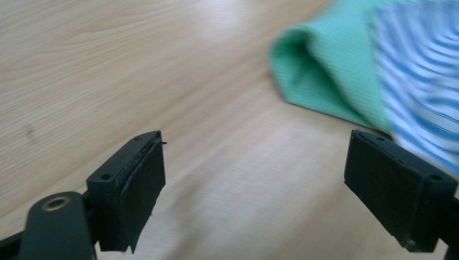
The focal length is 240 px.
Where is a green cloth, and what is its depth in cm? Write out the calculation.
Position in the image: (323, 62)
Endpoints: (270, 62), (373, 66)
Span in pixels = √((373 - 270)² + (66 - 62)²) = 103 px
True span ≈ 6.1 cm
Distance = focal length · true span / span in pixels = 240 · 6.1 / 103 = 14.2 cm
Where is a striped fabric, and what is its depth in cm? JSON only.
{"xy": [416, 25], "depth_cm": 16.3}
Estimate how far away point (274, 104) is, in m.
0.148
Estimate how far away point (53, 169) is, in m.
0.133
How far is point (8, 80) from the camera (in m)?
0.163
